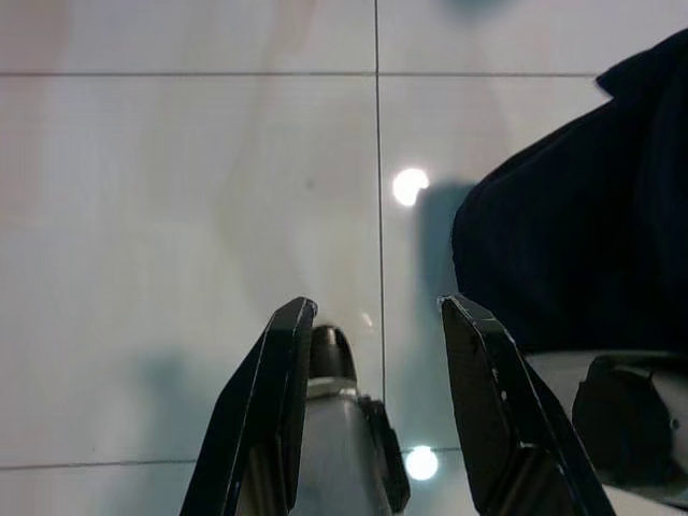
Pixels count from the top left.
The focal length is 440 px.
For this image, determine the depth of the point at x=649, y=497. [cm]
about 28.4 cm
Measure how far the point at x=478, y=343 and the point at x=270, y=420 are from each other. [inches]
about 1.7 in
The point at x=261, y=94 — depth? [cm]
about 63.4 cm
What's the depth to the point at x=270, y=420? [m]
about 0.070 m
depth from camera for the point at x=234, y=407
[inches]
about 2.9 in
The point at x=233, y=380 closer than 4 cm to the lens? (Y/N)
N
